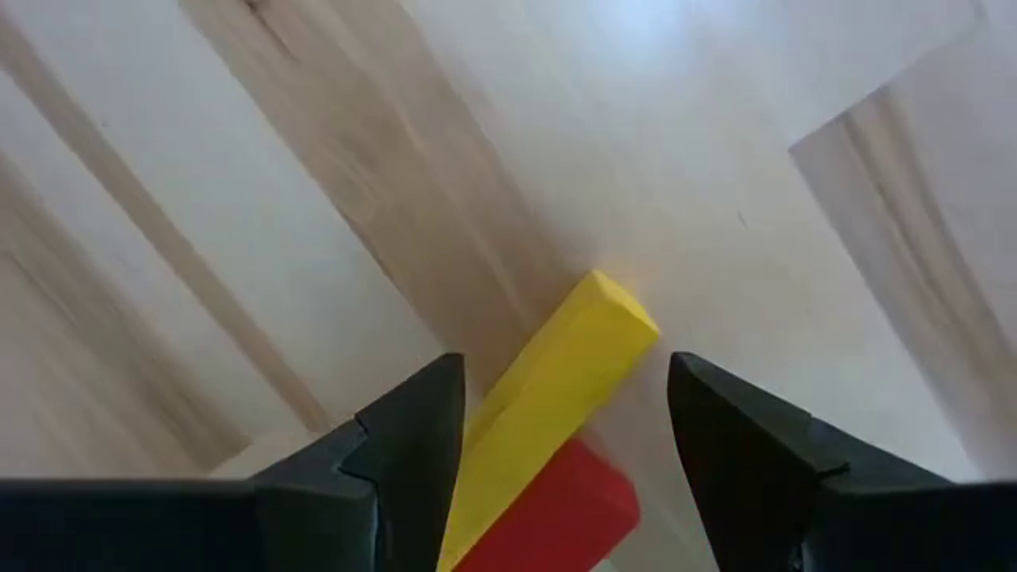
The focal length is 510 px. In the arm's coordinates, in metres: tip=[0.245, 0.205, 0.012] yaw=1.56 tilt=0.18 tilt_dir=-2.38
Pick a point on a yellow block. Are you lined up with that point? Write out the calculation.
Yellow block: at (569, 367)
Where the gripper would land: (570, 376)
Gap right in the picture ≈ 0.000 m
Gap up in the picture ≈ 0.004 m
Picture right, in the arm's axes = (cos(yaw), sin(yaw)) = (cos(1.56), sin(1.56)) = (0.011, 1.000)
Picture up, in the arm's axes = (-sin(yaw), cos(yaw)) = (-1.000, 0.011)
Move = gap right * picture right + gap up * picture up = 0.000 * (0.011, 1.000) + 0.004 * (-1.000, 0.011) = (-0.004, 0.000) m
Goal = tip + move = (0.245, 0.205) + (-0.004, 0.000) = (0.241, 0.205) m
Length of the move = sqrt((-0.004)^2 + 0.000^2) = 0.004 m
Lined up (within 0.02 m)? 0.004 < 0.02, so yes
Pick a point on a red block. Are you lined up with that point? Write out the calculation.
Red block: at (569, 517)
Where the gripper would land: (570, 376)
Gap right in the picture ≈ 0.000 m
Gap up in the picture ≈ -0.039 m
Picture right, in the arm's axes = (cos(yaw), sin(yaw)) = (cos(1.56), sin(1.56)) = (0.011, 1.000)
Picture up, in the arm's axes = (-sin(yaw), cos(yaw)) = (-1.000, 0.011)
Move = gap right * picture right + gap up * picture up = 0.000 * (0.011, 1.000) + (-0.039) * (-1.000, 0.011) = (0.039, 0.000) m
Goal = tip + move = (0.245, 0.205) + (0.039, 0.000) = (0.284, 0.205) m
Length of the move = sqrt(0.039^2 + 0.000^2) = 0.039 m
Lined up (within 0.02 m)? 0.039 >= 0.02, so no
